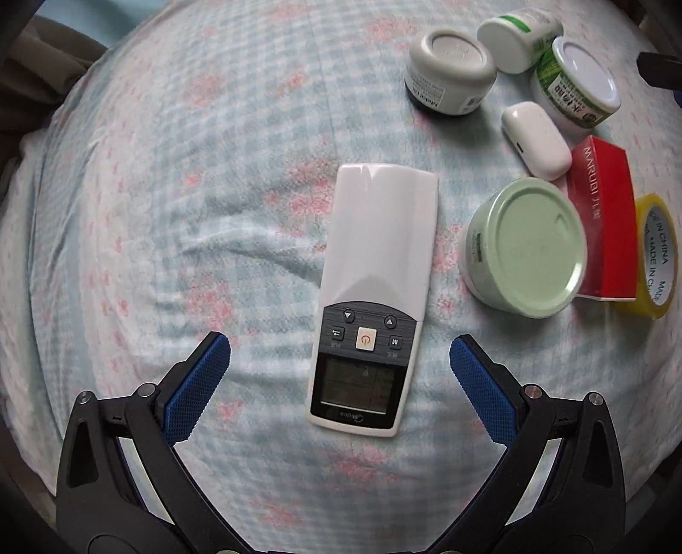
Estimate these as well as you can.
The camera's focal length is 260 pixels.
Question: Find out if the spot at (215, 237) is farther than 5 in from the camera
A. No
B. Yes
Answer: B. Yes

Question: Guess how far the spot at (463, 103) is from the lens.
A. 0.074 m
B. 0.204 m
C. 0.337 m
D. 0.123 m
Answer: D. 0.123 m

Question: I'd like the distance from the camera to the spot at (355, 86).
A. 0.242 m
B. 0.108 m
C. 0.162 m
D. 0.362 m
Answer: C. 0.162 m

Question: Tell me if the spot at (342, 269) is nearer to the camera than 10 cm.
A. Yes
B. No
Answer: B. No

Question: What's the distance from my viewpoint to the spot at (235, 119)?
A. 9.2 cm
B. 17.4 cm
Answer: B. 17.4 cm

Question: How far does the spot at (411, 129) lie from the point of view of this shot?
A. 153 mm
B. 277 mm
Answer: A. 153 mm

